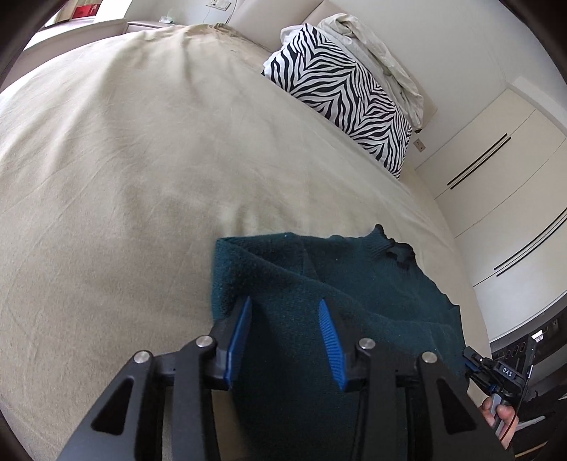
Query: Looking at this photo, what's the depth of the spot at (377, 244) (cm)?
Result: That's 23.8 centimeters.
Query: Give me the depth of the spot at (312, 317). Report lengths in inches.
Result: Approximately 4.8 inches.
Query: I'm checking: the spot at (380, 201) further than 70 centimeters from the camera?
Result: no
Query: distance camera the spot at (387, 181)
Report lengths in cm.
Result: The depth is 51.3 centimeters.
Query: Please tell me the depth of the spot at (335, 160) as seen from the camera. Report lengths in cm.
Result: Depth: 33.1 centimeters.
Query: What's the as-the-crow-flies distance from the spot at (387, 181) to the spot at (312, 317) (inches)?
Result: About 20.2 inches.
